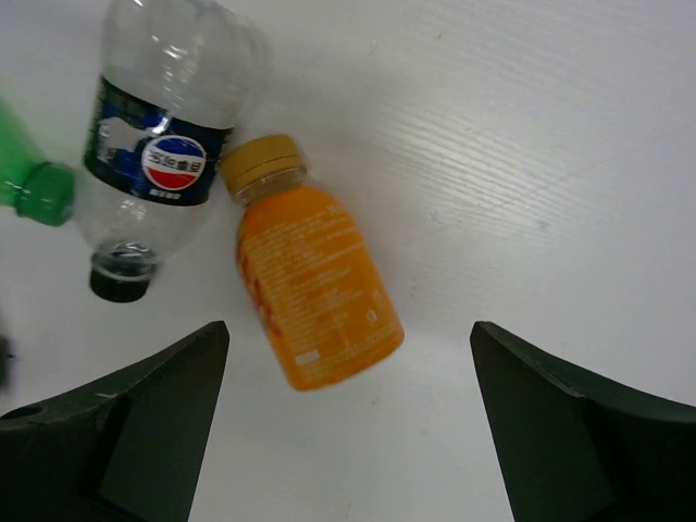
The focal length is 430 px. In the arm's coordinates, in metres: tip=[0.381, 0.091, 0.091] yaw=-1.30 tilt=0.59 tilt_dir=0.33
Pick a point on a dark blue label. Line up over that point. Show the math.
Dark blue label: at (158, 158)
Where the gripper would land: (351, 292)
Gap right in the image ≈ -0.082 m
Gap up in the image ≈ 0.058 m
Image right, in the arm's axes = (cos(yaw), sin(yaw)) = (cos(-1.30), sin(-1.30)) = (0.267, -0.964)
Image up, in the arm's axes = (-sin(yaw), cos(yaw)) = (0.964, 0.267)
Move = gap right × image right + gap up × image up = -0.082 × (0.267, -0.964) + 0.058 × (0.964, 0.267) = (0.034, 0.095) m
New position = tip + move = (0.381, 0.091) + (0.034, 0.095) = (0.415, 0.186) m
Distance to move = √(0.034² + 0.095²) = 0.101 m
Already lined up (within 0.02 m)? 0.101 ≥ 0.02, so no
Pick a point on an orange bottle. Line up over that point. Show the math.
Orange bottle: at (308, 271)
Where the gripper would land: (351, 292)
Gap right in the image ≈ -0.019 m
Gap up in the image ≈ 0.009 m
Image right, in the arm's axes = (cos(yaw), sin(yaw)) = (cos(-1.30), sin(-1.30)) = (0.267, -0.964)
Image up, in the arm's axes = (-sin(yaw), cos(yaw)) = (0.964, 0.267)
Move = gap right × image right + gap up × image up = -0.019 × (0.267, -0.964) + 0.009 × (0.964, 0.267) = (0.004, 0.021) m
New position = tip + move = (0.381, 0.091) + (0.004, 0.021) = (0.385, 0.112) m
Distance to move = √(0.004² + 0.021²) = 0.021 m
Already lined up (within 0.02 m)? 0.021 ≥ 0.02, so no
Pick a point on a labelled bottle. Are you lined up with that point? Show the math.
Labelled bottle: at (182, 60)
Where the gripper would land: (351, 292)
Gap right in the image ≈ -0.067 m
Gap up in the image ≈ 0.095 m
Image right, in the arm's axes = (cos(yaw), sin(yaw)) = (cos(-1.30), sin(-1.30)) = (0.267, -0.964)
Image up, in the arm's axes = (-sin(yaw), cos(yaw)) = (0.964, 0.267)
Move = gap right × image right + gap up × image up = -0.067 × (0.267, -0.964) + 0.095 × (0.964, 0.267) = (0.074, 0.090) m
New position = tip + move = (0.381, 0.091) + (0.074, 0.090) = (0.455, 0.181) m
Distance to move = √(0.074² + 0.090²) = 0.117 m
Lined up (within 0.02 m)? 0.117 ≥ 0.02, so no
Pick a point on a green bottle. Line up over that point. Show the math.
Green bottle: at (37, 187)
Where the gripper would land: (351, 292)
Gap right in the image ≈ -0.161 m
Gap up in the image ≈ 0.044 m
Image right, in the arm's axes = (cos(yaw), sin(yaw)) = (cos(-1.30), sin(-1.30)) = (0.267, -0.964)
Image up, in the arm's axes = (-sin(yaw), cos(yaw)) = (0.964, 0.267)
Move = gap right × image right + gap up × image up = -0.161 × (0.267, -0.964) + 0.044 × (0.964, 0.267) = (-0.001, 0.167) m
New position = tip + move = (0.381, 0.091) + (-0.001, 0.167) = (0.380, 0.258) m
Distance to move = √((-0.001)² + 0.167²) = 0.167 m
Already lined up (within 0.02 m)? 0.167 ≥ 0.02, so no
